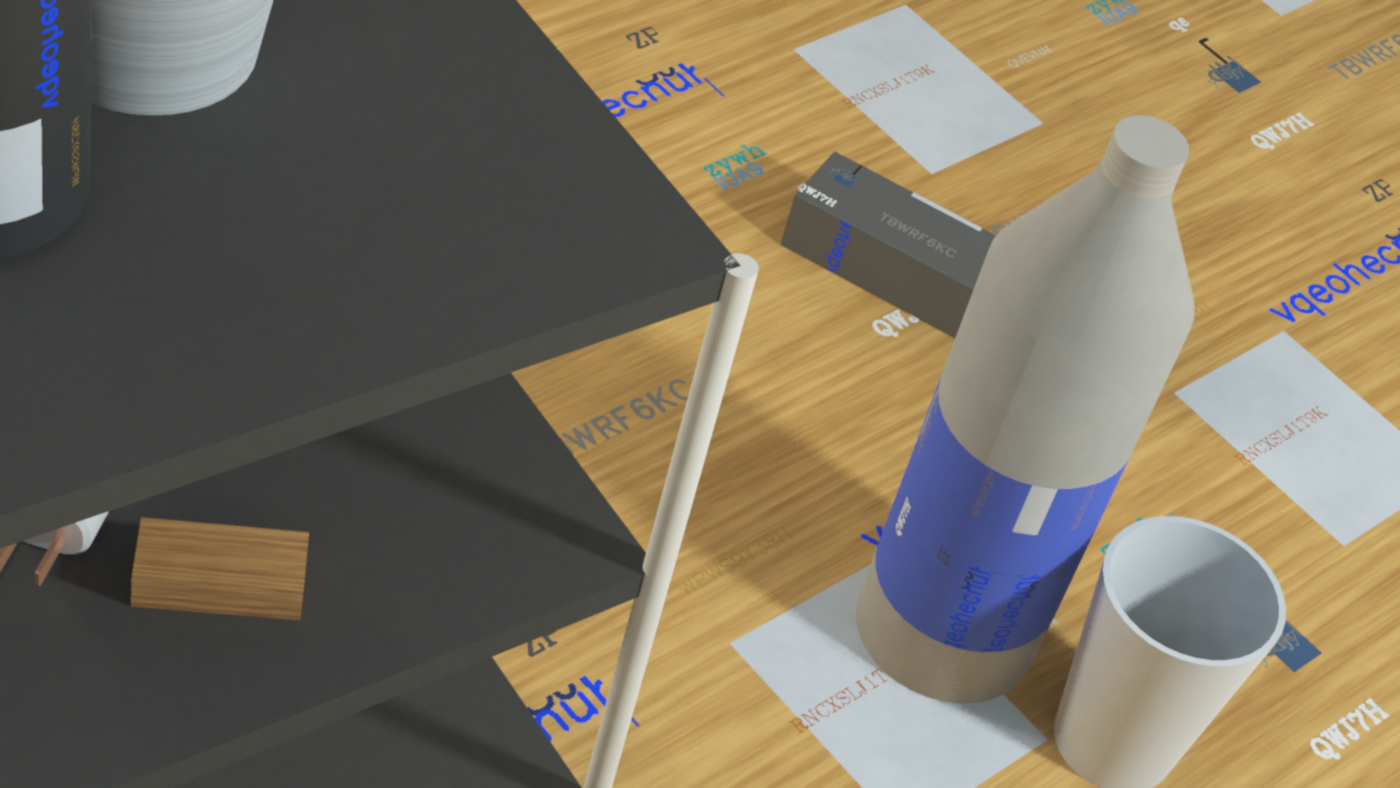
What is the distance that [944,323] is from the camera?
1.301 meters

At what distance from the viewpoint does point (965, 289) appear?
1.279 m

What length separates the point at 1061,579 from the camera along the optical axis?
1.087m

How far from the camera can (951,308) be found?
1292 millimetres

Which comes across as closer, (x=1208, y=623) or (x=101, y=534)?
(x=101, y=534)

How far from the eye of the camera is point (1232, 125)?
1.475 metres

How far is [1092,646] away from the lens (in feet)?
3.517

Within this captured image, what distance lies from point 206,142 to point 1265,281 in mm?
837

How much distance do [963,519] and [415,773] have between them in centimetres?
28.9

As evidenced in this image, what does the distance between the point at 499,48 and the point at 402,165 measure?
63mm

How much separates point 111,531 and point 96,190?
0.451ft

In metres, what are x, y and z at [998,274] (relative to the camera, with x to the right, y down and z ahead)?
(0.120, -0.048, 0.988)

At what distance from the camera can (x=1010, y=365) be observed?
3.249 feet

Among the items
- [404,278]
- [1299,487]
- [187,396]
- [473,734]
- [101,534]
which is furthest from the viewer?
[1299,487]

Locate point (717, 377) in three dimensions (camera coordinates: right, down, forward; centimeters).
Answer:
(0.5, -0.5, 71.5)

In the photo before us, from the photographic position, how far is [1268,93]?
4.934ft

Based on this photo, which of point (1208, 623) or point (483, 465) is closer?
point (483, 465)

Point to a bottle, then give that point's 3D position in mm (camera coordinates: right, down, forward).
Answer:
(1032, 424), at (136, 12, 1002)
